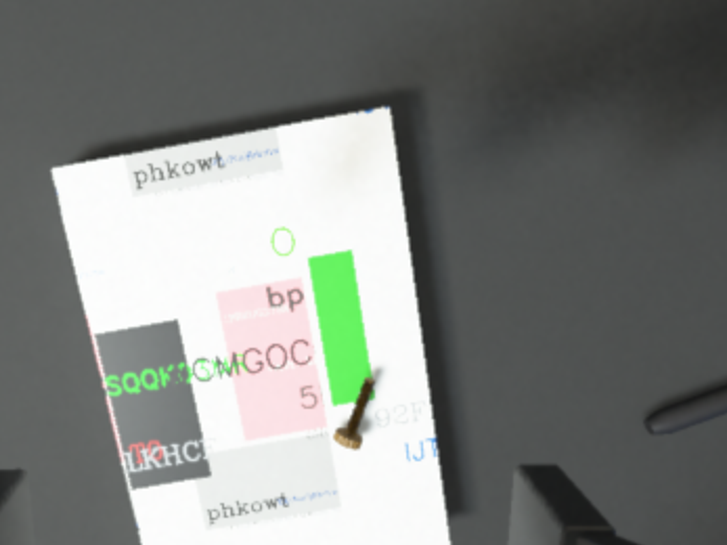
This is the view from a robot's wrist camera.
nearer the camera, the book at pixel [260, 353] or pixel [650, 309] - the book at pixel [260, 353]
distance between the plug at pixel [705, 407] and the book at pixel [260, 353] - 19.0 centimetres
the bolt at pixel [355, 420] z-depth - 25.6 centimetres
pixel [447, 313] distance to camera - 28.2 centimetres
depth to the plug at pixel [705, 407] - 29.8 centimetres
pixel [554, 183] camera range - 27.9 centimetres
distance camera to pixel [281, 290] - 25.0 centimetres
